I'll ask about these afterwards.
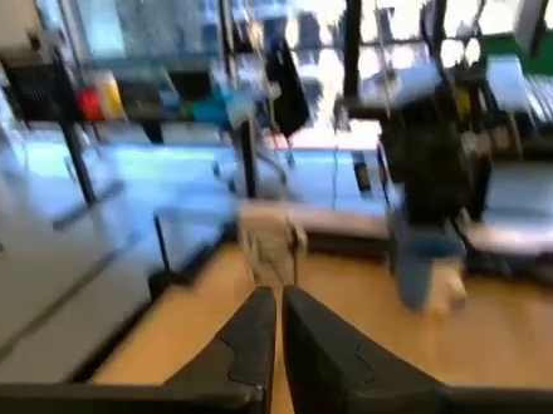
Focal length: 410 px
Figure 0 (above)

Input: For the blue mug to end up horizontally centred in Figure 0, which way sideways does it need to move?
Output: Left
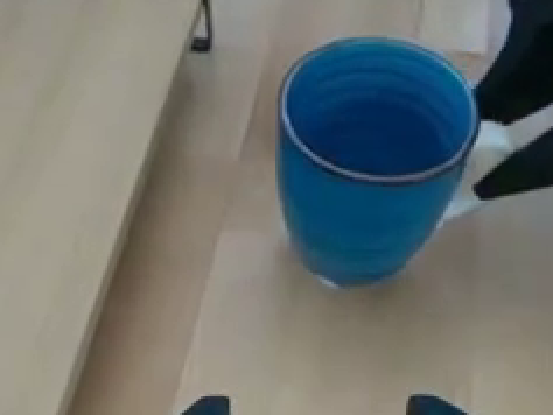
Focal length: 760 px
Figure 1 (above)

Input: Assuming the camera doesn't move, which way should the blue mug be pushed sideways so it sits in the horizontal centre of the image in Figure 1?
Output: Left
